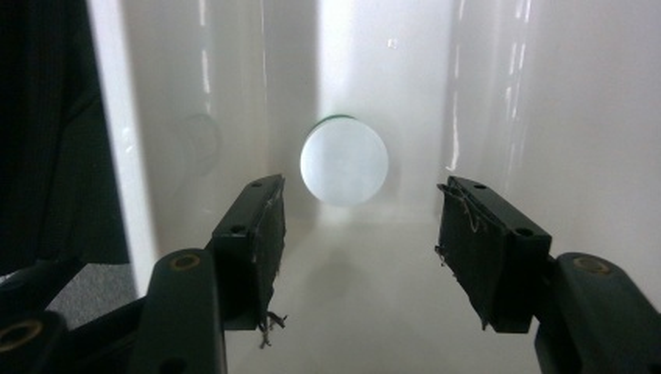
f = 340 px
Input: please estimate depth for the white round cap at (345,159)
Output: 0.150 meters
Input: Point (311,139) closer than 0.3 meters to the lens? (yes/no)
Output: Yes
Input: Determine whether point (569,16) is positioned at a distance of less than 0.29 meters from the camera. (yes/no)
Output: Yes
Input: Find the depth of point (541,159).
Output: 0.198 meters
